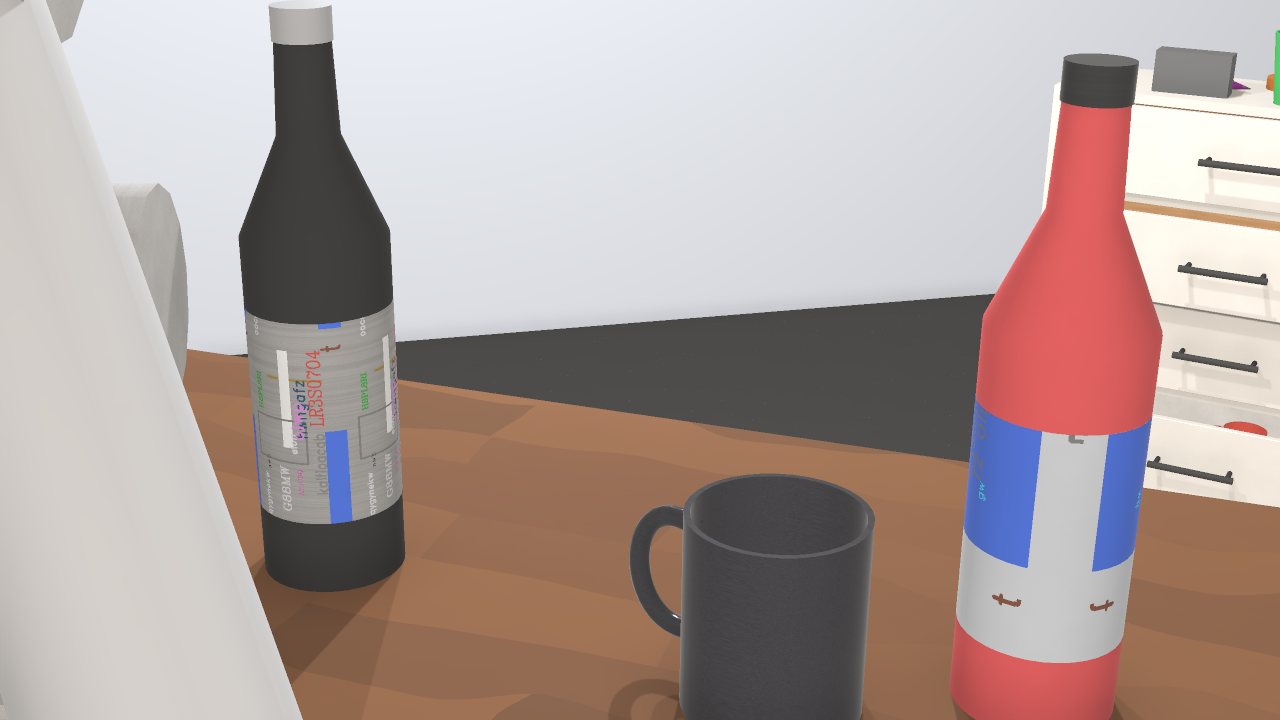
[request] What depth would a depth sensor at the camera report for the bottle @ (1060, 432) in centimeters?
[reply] 67.5
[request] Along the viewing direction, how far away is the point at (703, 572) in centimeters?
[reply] 70.2
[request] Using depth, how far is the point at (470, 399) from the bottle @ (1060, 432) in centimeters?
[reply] 51.8
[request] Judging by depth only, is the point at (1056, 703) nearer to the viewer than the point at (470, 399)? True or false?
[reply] True
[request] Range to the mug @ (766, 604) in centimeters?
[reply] 68.9
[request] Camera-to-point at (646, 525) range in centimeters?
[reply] 76.0
